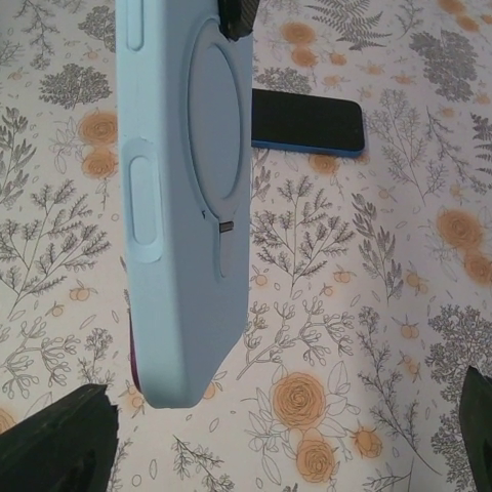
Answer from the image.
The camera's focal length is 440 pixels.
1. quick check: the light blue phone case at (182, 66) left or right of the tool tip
left
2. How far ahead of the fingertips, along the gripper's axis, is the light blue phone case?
3.7 cm
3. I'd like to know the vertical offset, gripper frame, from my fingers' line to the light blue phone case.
6.6 cm up
